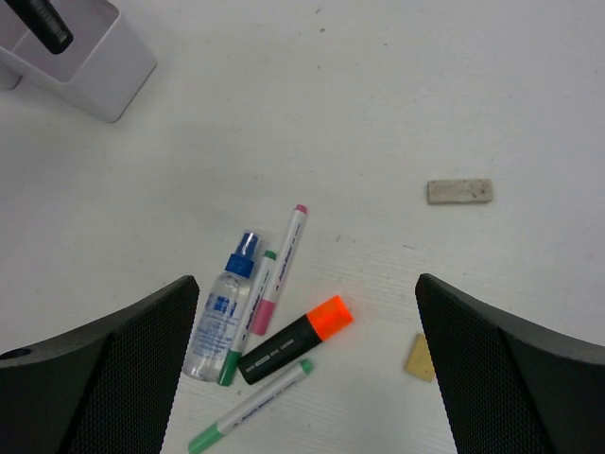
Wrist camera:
For alignment with the long tan eraser at pixel (x=444, y=191), the direction of travel is right.
The pink highlighter at pixel (x=269, y=300) sits 18cm from the gripper's fingertips.
The lateral offset of the orange-capped highlighter at pixel (x=319, y=323) from the gripper fingertips is 1cm to the right.
The remaining forward travel before the fingers are even with the long tan eraser at pixel (x=444, y=191) is 16cm.
Measured from the camera, the orange-capped highlighter at pixel (x=319, y=323) is 31cm away.
